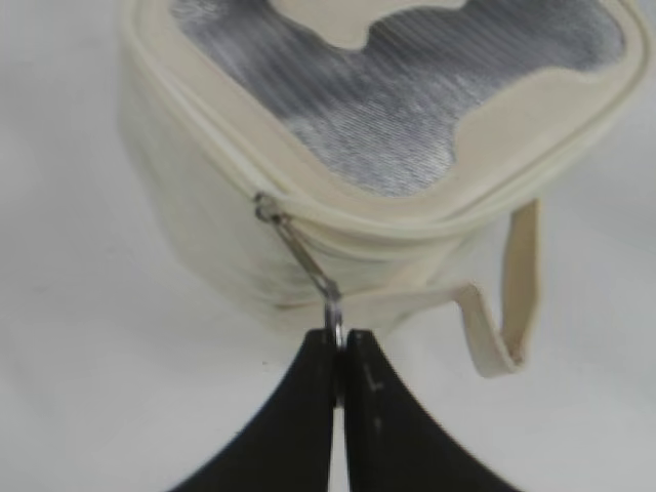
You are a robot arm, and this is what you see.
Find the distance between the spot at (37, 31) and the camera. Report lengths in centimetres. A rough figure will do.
31 cm
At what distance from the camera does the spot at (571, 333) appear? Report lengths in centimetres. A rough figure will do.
24 cm
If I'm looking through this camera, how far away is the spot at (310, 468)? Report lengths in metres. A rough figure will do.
0.07 m
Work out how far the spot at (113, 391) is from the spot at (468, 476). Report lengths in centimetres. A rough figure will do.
18 cm
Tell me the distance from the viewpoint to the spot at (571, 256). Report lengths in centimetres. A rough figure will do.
27 cm
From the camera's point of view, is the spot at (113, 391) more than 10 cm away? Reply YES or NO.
YES
